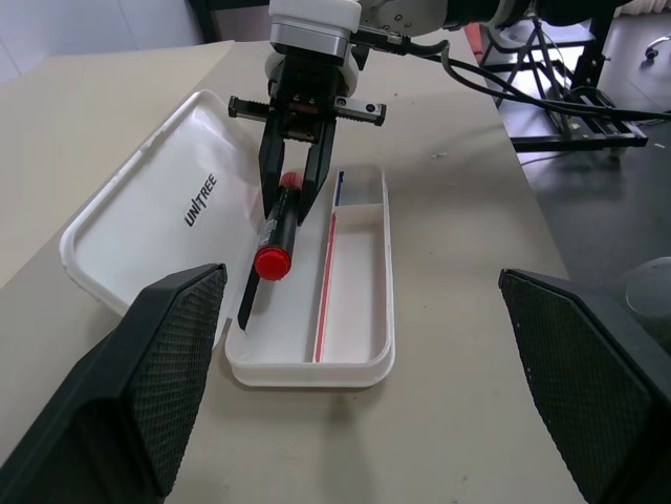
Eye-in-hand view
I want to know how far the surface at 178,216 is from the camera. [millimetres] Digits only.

233

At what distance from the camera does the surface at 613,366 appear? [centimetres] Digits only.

6.3

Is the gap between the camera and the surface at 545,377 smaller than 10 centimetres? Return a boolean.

true

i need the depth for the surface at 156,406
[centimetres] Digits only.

6.5

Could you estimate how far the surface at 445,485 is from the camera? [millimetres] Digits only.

163

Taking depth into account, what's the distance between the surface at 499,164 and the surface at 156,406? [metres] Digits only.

0.341

